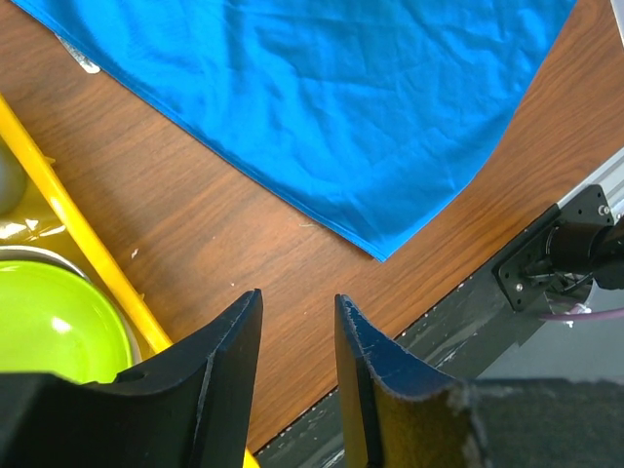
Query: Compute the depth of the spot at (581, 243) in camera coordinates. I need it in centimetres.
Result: Around 42.5 centimetres.
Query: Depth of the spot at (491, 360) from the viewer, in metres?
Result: Maybe 0.467 metres.
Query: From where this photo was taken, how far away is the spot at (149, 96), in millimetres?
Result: Looks like 315 millimetres.
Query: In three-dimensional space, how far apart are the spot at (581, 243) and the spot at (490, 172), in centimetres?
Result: Looks like 12.7 centimetres.
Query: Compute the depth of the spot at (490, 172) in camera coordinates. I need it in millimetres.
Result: About 448 millimetres from the camera.
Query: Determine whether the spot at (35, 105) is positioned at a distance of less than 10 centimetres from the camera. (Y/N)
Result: N
